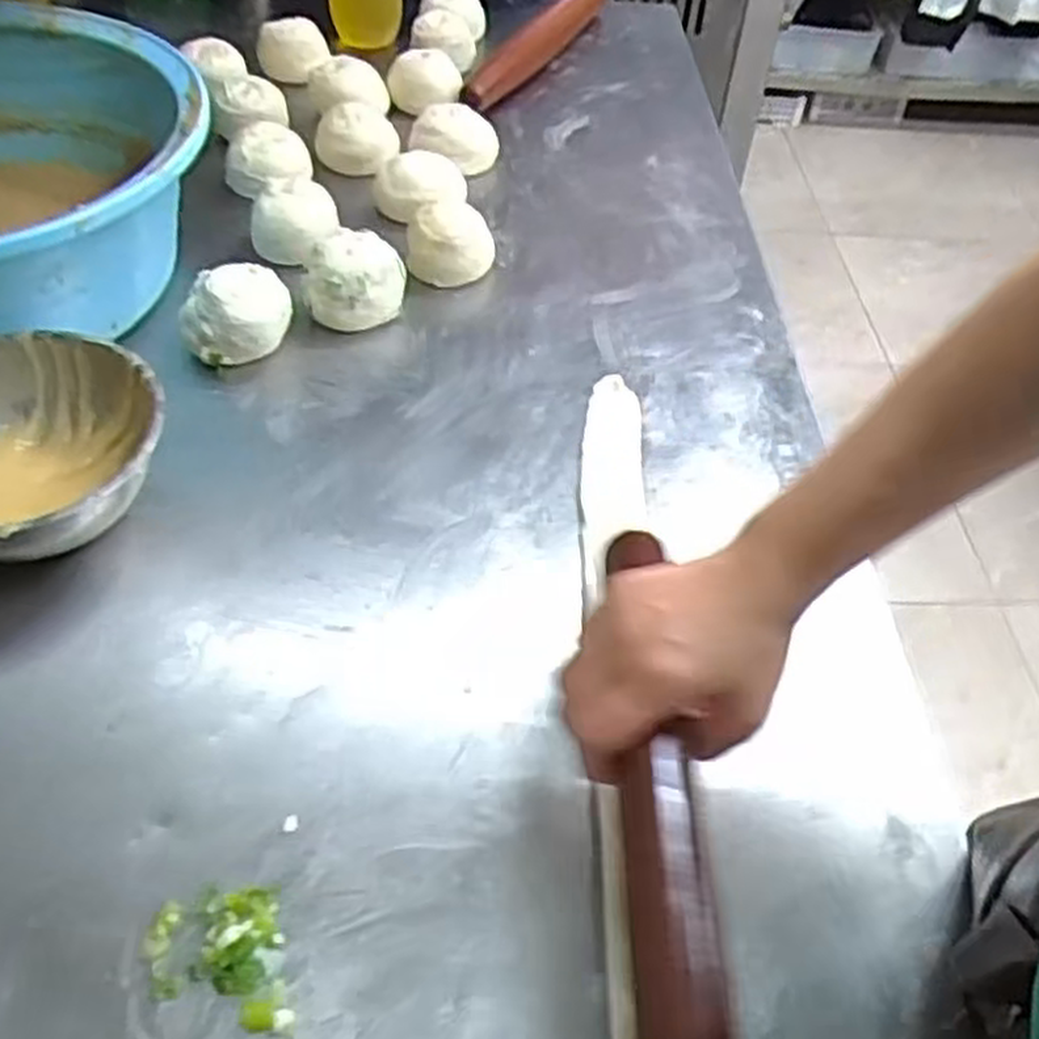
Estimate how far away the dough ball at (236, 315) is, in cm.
70.6
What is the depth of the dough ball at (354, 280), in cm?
74.3
